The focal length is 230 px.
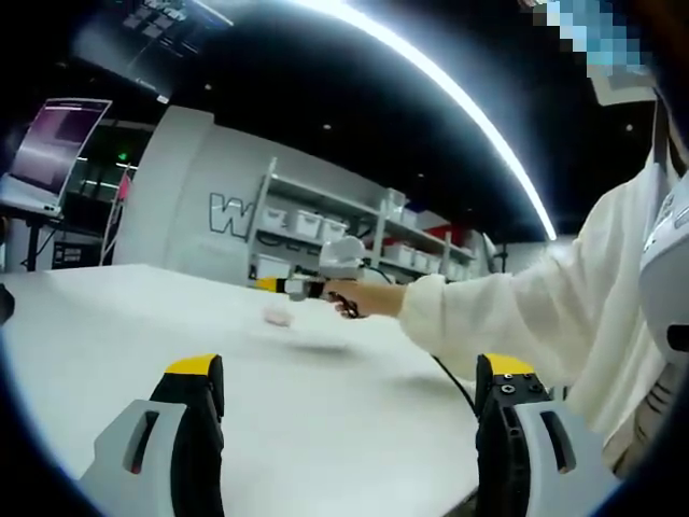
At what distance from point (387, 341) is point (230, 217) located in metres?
2.857

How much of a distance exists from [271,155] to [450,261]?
3.758 m

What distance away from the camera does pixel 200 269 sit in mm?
1276

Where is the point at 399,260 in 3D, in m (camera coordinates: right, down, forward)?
(0.785, 0.016, 3.446)

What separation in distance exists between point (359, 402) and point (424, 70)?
209.3 centimetres

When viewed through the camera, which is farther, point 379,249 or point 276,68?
point 379,249

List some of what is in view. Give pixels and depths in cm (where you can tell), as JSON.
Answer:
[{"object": "white sleeve", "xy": [507, 311], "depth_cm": 23.3}, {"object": "table", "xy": [129, 311]}, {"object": "black cable", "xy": [450, 375]}, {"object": "lit screen", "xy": [48, 145]}]

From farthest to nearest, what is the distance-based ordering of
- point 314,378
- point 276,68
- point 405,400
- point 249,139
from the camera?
point 249,139 > point 276,68 > point 314,378 > point 405,400

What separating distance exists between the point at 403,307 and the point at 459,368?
128mm

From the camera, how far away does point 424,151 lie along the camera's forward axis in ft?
9.657

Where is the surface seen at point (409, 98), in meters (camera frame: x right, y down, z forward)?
(0.694, -1.826, 2.068)

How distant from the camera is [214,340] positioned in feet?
0.946

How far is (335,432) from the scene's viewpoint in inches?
5.95

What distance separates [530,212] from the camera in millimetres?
3666

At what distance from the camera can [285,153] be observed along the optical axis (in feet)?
10.350

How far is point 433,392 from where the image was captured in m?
0.254

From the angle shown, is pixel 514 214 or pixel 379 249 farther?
pixel 514 214

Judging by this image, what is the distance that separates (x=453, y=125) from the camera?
91.06 inches
